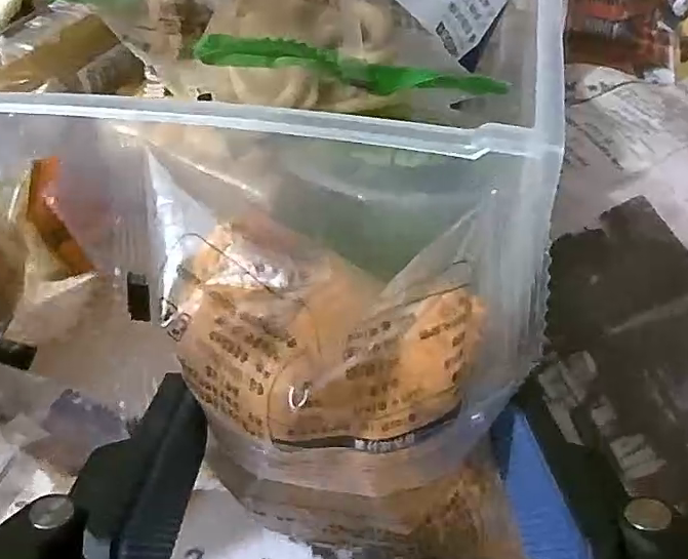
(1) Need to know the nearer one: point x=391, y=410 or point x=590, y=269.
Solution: point x=391, y=410
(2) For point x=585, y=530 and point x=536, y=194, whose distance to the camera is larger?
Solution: point x=536, y=194
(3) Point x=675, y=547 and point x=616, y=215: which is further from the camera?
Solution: point x=616, y=215
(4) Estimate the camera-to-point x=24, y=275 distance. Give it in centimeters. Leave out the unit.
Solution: 15.3
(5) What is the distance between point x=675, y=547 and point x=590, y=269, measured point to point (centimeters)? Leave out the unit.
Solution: 11.6
